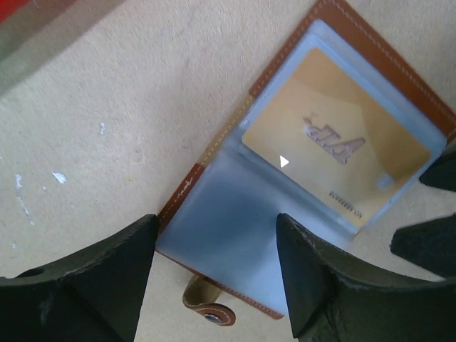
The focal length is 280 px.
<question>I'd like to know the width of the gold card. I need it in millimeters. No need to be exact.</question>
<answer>About 54mm.</answer>
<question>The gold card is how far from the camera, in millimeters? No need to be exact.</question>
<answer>135mm from the camera.</answer>
